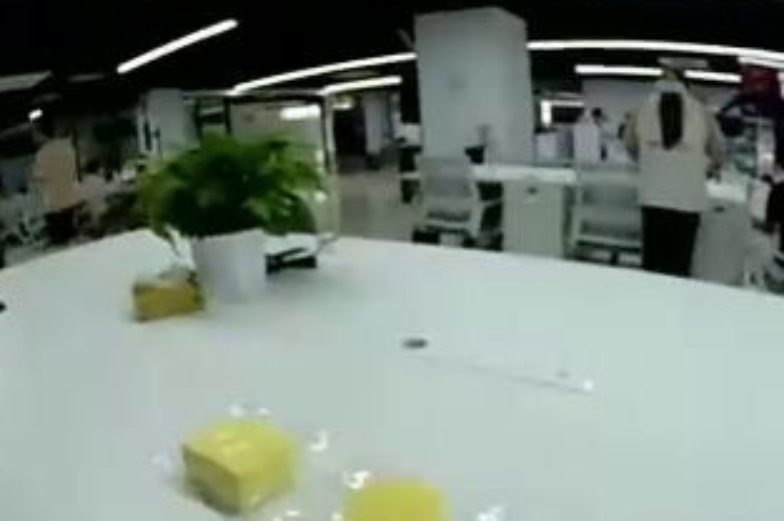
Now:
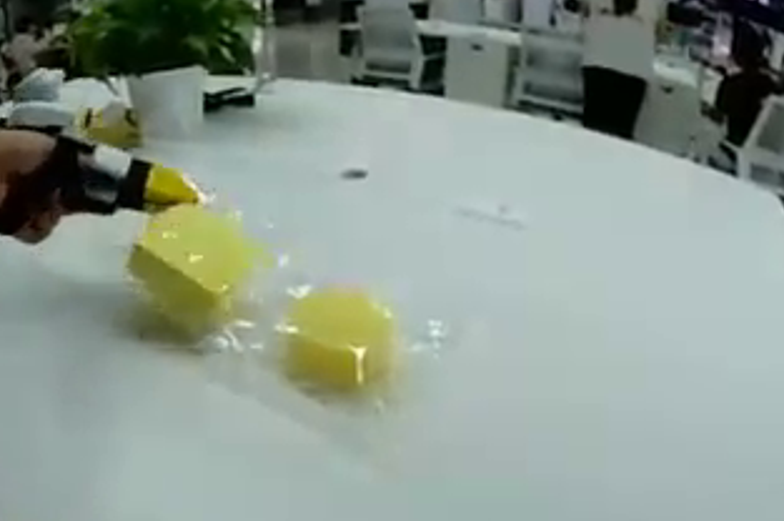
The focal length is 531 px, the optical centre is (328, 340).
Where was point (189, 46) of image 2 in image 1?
[249, 210]
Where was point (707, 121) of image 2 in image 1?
[759, 234]
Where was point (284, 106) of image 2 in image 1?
[345, 268]
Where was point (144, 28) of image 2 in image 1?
[204, 191]
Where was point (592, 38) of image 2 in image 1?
[645, 176]
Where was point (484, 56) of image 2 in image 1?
[540, 199]
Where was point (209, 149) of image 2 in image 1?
[271, 316]
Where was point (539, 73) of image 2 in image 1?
[595, 210]
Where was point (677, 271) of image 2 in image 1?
[738, 419]
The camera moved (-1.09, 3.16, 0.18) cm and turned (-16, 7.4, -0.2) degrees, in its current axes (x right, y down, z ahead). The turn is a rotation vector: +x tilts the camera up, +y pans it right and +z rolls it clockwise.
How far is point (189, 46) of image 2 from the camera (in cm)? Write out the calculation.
Same point in image 1: (249, 210)
Lens distortion: too large to triangulate
Estimated depth ~ 77.6 cm
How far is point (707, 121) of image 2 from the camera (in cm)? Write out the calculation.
Same point in image 1: (759, 234)
Lens distortion: too large to triangulate
Estimated depth ~ 215.2 cm
